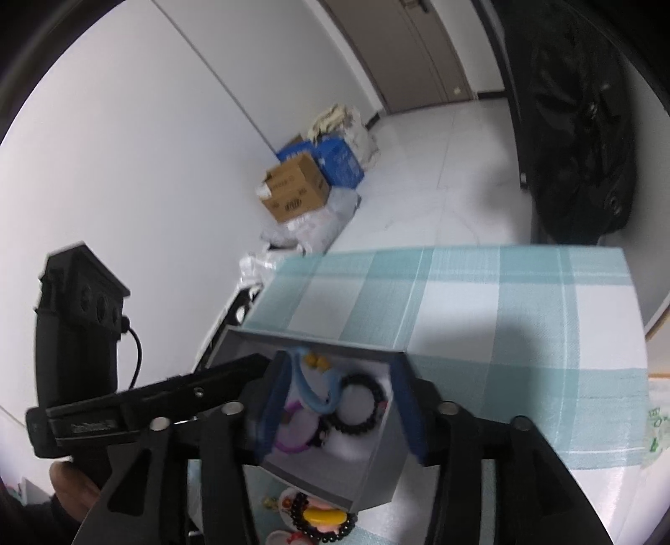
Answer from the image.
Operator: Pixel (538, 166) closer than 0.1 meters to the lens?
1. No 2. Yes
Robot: 1
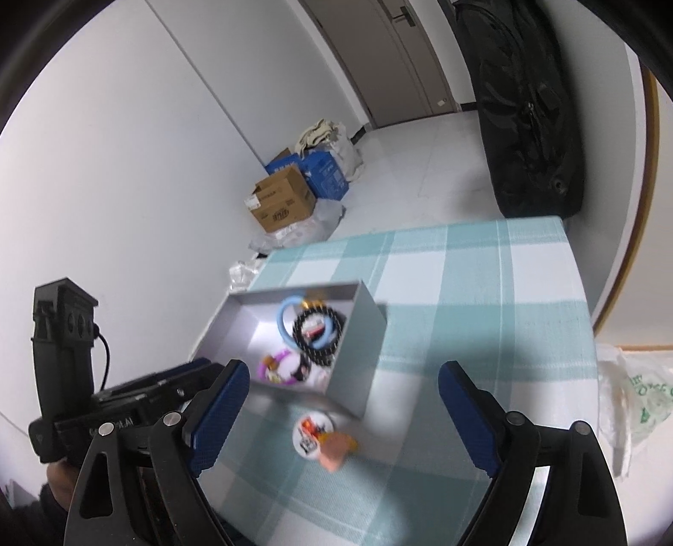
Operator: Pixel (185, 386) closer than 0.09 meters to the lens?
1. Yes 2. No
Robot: 2
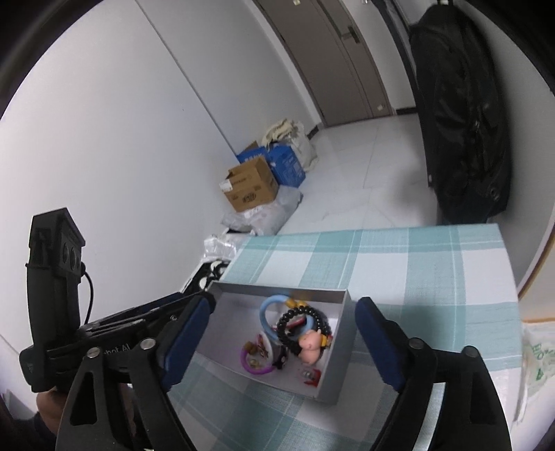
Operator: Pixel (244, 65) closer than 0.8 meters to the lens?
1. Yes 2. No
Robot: 2
